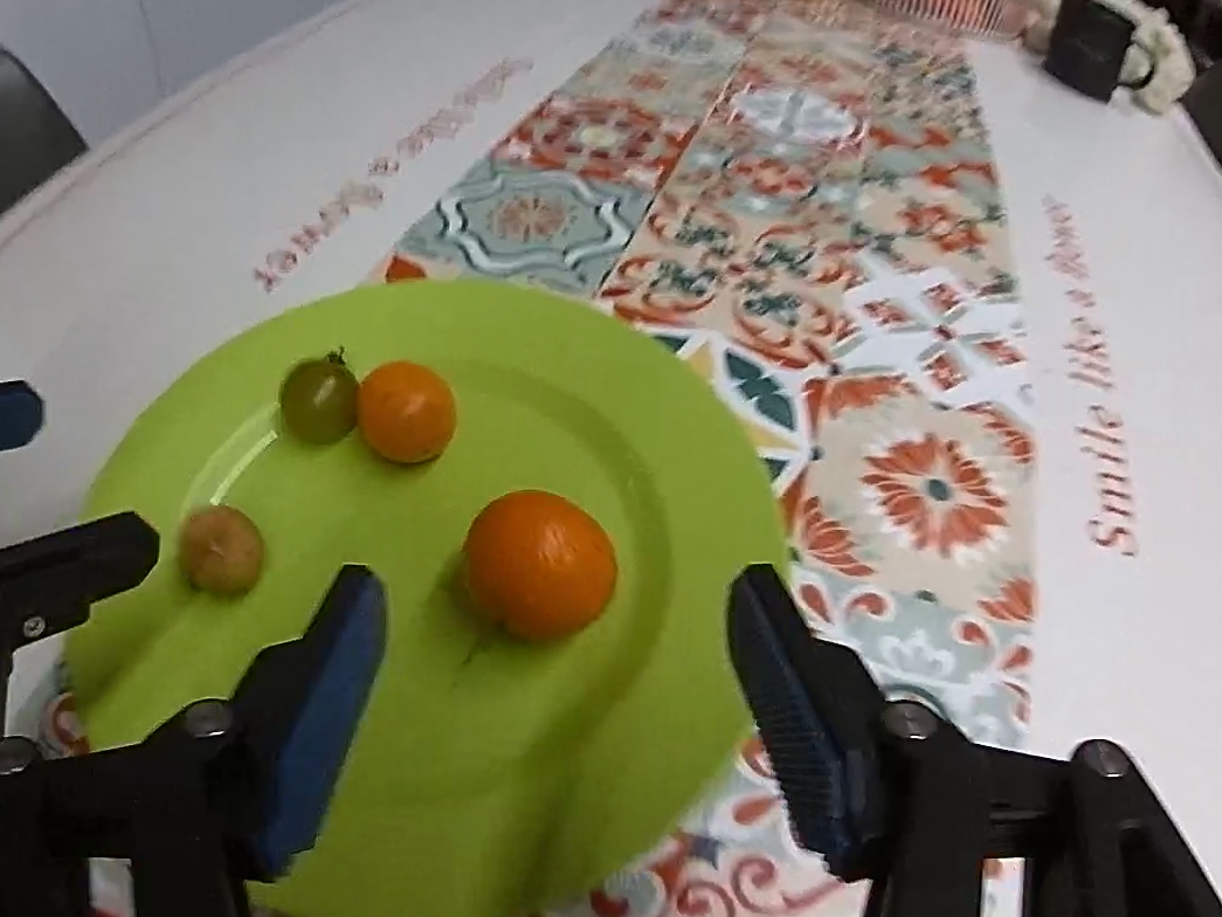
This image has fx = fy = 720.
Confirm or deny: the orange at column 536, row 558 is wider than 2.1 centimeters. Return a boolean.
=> true
